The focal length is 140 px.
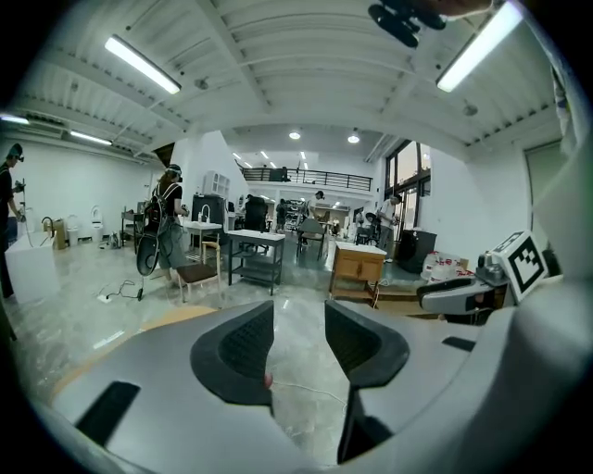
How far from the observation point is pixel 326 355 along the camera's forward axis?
898 mm

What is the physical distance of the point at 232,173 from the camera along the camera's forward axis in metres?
4.595

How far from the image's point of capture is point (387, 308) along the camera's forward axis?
1.433m

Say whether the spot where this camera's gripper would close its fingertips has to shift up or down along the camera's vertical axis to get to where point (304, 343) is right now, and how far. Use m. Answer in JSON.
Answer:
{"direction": "down", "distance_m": 0.872}

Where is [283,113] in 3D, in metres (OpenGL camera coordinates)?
(-0.249, 1.939, -1.791)

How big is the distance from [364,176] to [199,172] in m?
6.628

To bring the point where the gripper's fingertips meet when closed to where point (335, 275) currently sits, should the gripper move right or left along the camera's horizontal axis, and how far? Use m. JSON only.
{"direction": "right", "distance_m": 0.444}

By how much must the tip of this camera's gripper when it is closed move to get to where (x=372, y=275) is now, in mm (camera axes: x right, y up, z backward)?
(906, -448, -1487)

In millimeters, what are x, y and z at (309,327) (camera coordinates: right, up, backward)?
(101, -910, -1234)

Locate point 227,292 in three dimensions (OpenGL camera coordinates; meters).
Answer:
(-0.951, -0.748, -1.648)

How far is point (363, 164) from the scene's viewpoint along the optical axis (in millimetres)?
5970

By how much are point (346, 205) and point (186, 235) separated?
6.376 meters

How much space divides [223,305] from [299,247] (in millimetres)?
1872

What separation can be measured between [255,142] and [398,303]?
654.0cm

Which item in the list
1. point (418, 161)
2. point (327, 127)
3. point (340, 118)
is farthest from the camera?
point (327, 127)

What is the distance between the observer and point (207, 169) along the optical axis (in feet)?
10.740

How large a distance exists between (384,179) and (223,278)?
693.2 centimetres

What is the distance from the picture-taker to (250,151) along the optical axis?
5.156m

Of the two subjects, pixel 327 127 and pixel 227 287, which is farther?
pixel 327 127

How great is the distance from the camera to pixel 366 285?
197.2 cm

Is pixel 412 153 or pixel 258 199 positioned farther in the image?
pixel 412 153

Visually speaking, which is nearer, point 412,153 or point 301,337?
point 301,337

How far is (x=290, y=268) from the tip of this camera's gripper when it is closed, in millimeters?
2069

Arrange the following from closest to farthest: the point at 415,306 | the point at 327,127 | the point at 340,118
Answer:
the point at 415,306, the point at 340,118, the point at 327,127

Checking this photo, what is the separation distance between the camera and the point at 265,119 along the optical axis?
190.9 cm

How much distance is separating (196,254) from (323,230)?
2.469 metres

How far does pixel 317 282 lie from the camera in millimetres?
2082
